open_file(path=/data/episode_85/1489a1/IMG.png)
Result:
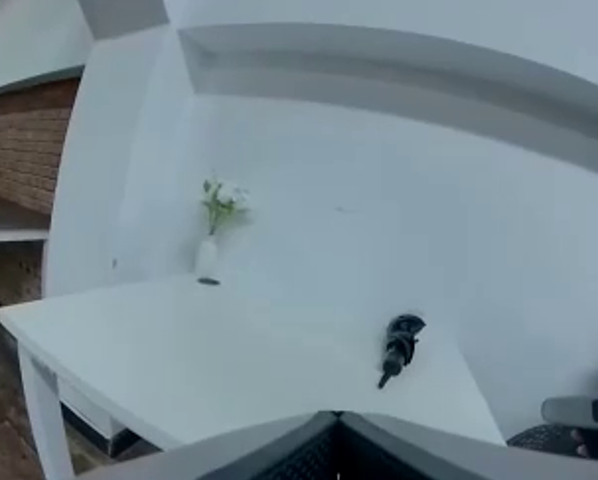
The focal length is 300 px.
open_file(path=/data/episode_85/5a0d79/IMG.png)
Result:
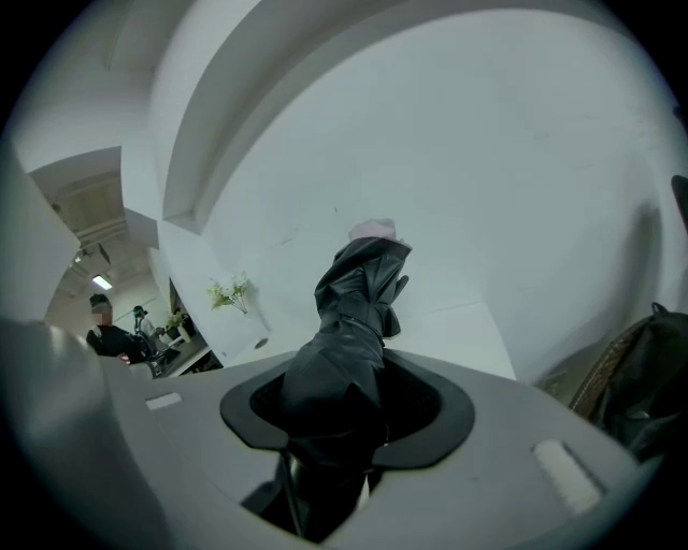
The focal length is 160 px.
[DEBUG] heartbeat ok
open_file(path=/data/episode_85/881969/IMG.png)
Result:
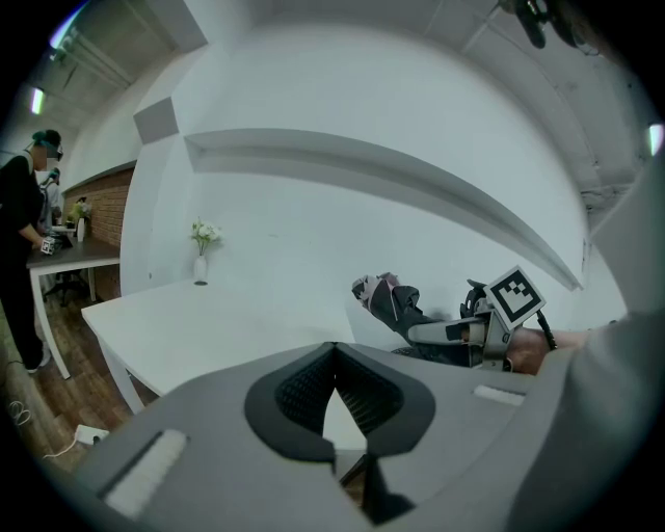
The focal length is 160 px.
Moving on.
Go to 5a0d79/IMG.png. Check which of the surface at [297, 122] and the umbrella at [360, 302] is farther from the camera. the surface at [297, 122]
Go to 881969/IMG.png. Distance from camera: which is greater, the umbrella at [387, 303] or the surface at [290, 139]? the surface at [290, 139]
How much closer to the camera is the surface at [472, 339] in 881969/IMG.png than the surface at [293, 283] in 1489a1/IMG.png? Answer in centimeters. 69.7 cm
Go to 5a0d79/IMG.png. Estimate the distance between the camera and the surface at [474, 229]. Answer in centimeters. about 23.1 cm
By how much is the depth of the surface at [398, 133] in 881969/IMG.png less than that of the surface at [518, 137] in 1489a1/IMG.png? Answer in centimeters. 13.6 cm
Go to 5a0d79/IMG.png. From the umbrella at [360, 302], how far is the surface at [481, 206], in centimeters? about 27.3 cm
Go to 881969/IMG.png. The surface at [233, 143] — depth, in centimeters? about 60.5 cm
